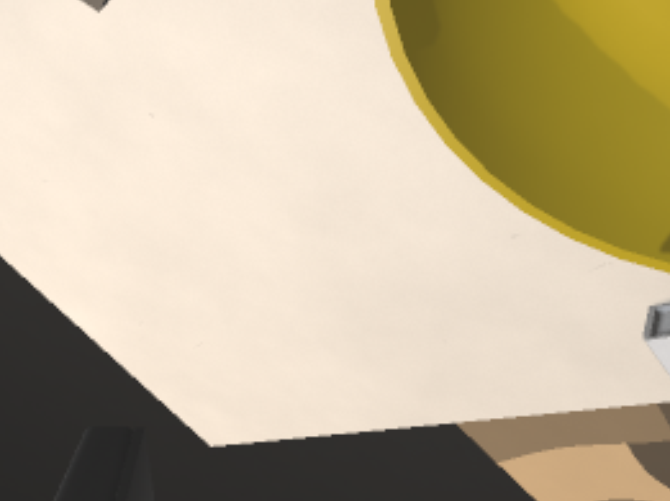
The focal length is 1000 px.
**Could you estimate how far the point at column 604, row 371 is from the camera?**
0.281 metres

**Tell me the distance between the point at column 396, row 83 and the point at column 165, row 168.**
0.084 metres

**Find the depth of the point at column 165, row 168.**
0.284 metres

**Is it the point at column 630, row 445 or the point at column 381, row 6 that's farther from the camera?**
The point at column 630, row 445

**Camera-to-point at column 396, row 83 range?**
0.230 metres

**Give an estimate of the distance between the point at column 381, row 6 and the point at column 630, row 445.**
0.185 metres

